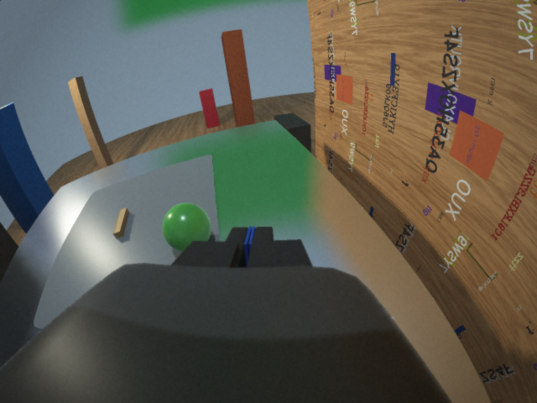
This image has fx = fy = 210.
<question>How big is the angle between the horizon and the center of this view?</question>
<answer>38 deg</answer>
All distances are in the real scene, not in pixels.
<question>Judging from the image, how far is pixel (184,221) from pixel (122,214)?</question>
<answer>18.6 cm</answer>
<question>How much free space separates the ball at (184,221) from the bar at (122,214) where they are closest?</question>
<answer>11.0 cm</answer>
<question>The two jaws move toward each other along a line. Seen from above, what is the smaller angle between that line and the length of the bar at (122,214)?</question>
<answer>70 deg</answer>
